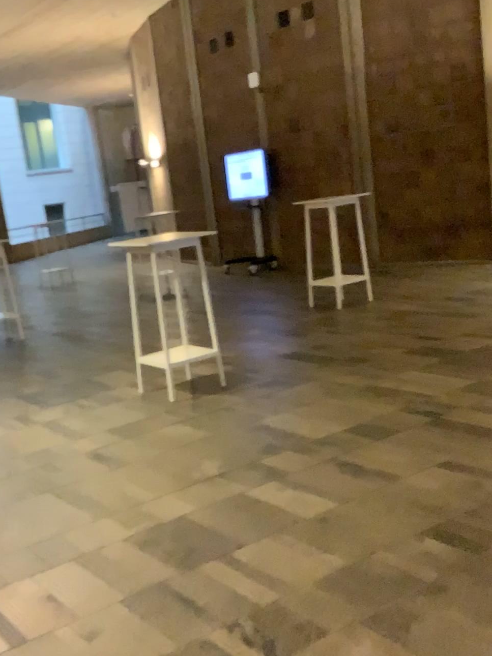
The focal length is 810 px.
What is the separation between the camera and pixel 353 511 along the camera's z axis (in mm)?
3638

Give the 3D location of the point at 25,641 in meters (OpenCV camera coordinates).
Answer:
(-0.79, 1.13, 2.85)

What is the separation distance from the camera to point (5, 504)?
423 centimetres

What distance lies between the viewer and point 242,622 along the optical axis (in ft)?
9.26

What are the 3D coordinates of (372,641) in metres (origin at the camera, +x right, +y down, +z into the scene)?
(0.41, 1.01, 2.62)

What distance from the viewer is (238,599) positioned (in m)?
2.98

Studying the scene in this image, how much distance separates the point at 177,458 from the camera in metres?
4.67

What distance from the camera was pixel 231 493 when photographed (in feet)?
13.3

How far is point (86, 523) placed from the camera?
3.88m

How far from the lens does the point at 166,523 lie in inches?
148

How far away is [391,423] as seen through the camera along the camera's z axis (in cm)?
476
